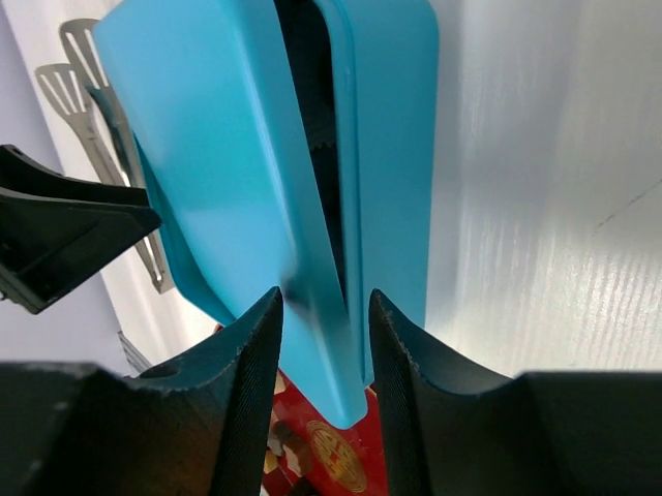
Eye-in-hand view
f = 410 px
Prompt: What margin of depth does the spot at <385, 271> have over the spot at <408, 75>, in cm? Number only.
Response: 2.3

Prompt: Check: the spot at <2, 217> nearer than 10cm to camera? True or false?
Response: False

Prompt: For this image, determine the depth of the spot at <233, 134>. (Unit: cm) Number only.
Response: 12.7

